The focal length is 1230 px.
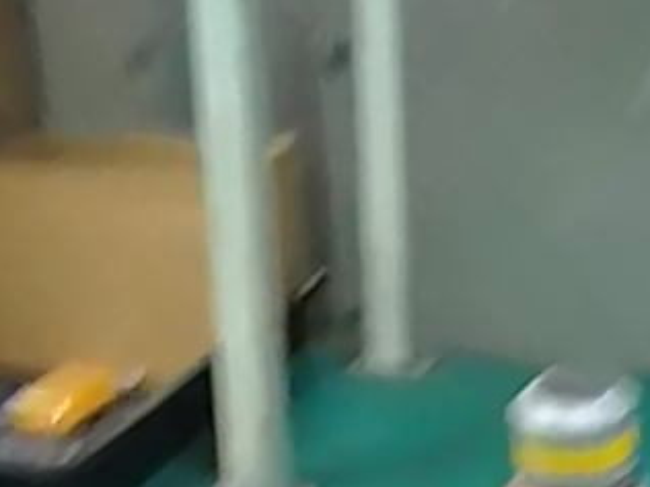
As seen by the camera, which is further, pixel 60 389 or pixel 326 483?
pixel 60 389

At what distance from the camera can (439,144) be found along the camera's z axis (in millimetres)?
2150

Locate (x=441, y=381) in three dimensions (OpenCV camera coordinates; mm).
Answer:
(121, 143, 1265)

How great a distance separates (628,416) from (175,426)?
477 mm

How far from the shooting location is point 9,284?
1318 millimetres

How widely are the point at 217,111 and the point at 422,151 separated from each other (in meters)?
1.182

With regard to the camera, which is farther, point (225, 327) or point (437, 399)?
point (437, 399)

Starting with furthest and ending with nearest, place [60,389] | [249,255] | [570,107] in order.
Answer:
1. [570,107]
2. [60,389]
3. [249,255]

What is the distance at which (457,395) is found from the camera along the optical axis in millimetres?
1217

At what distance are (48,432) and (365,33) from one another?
0.491 metres

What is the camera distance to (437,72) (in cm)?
213.2

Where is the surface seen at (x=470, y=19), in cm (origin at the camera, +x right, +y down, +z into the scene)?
(24.9, -38.4, 212.2)

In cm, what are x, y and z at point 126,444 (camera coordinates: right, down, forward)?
(-16.8, 17.0, 103.1)

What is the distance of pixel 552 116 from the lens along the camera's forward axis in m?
2.160

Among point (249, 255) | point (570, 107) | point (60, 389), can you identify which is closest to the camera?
point (249, 255)

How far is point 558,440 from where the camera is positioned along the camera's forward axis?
74.1cm

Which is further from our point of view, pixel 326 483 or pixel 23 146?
pixel 23 146

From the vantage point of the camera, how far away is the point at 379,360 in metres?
1.327

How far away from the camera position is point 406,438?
113.9 cm

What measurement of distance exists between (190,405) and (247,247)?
0.537ft

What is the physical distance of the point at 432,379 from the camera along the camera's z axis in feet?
4.180

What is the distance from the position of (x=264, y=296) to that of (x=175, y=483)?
18.0 cm

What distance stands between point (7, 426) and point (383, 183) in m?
0.440
